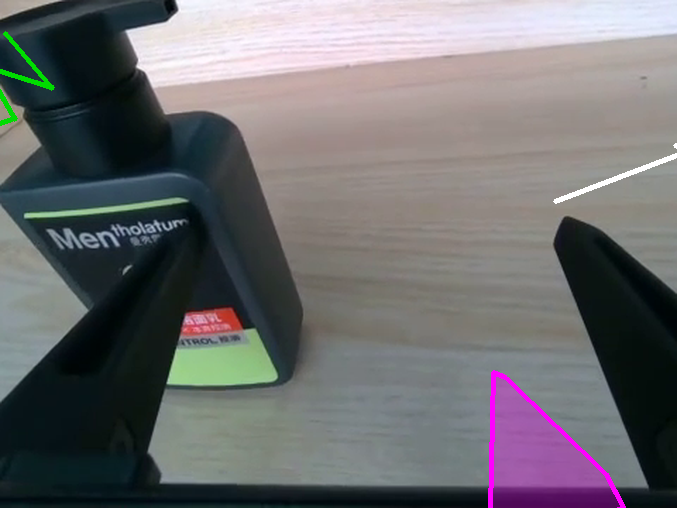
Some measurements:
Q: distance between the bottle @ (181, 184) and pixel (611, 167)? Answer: 21.9 centimetres
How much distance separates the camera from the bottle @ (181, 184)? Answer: 12.1 centimetres
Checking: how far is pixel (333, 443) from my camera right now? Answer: 16.0 centimetres
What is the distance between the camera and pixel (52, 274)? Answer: 26.2 centimetres
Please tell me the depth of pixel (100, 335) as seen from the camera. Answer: 8.6 centimetres
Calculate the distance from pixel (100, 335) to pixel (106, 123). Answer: 5.7 centimetres
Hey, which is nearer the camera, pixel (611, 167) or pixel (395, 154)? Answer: pixel (611, 167)
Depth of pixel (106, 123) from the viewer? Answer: 11.5 centimetres
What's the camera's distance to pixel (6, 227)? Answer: 31.2 centimetres
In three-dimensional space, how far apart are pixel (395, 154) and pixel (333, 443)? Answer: 18.2 centimetres
